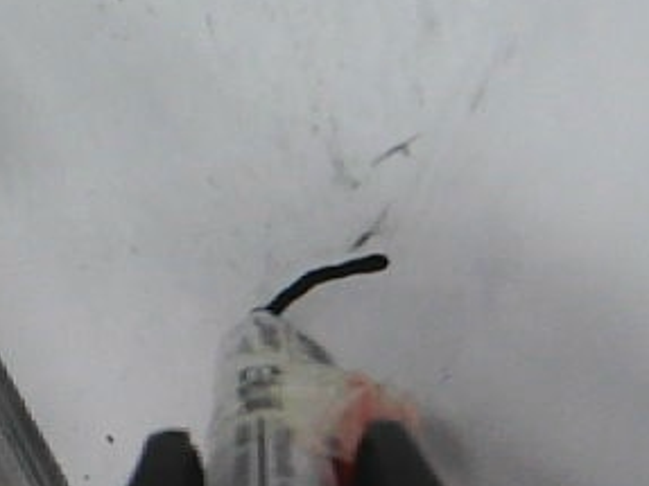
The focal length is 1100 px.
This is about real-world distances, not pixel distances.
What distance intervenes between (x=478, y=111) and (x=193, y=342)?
0.242 ft

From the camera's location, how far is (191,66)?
0.21m

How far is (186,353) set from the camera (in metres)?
0.22

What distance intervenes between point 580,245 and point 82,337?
0.11 m

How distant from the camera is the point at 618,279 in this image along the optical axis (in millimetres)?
165

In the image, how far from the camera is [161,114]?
218 millimetres

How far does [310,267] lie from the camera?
198 millimetres

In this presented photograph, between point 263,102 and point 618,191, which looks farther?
point 263,102

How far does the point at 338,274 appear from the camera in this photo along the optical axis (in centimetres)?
19.4

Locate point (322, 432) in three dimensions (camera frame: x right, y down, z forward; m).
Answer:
(0.000, 0.019, 0.114)

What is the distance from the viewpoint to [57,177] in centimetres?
23.7

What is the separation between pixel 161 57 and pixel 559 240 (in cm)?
9.1

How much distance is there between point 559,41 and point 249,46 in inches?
2.41

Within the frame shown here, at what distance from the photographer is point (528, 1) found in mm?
173

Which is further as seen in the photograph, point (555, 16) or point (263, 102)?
point (263, 102)

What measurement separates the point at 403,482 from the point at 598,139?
3.29 inches

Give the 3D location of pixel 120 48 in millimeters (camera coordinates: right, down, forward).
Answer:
(-42, -40, 225)

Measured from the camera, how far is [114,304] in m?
0.23

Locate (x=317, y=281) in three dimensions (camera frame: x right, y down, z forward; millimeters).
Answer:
(-1, 7, 197)

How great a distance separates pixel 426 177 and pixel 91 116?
82 millimetres
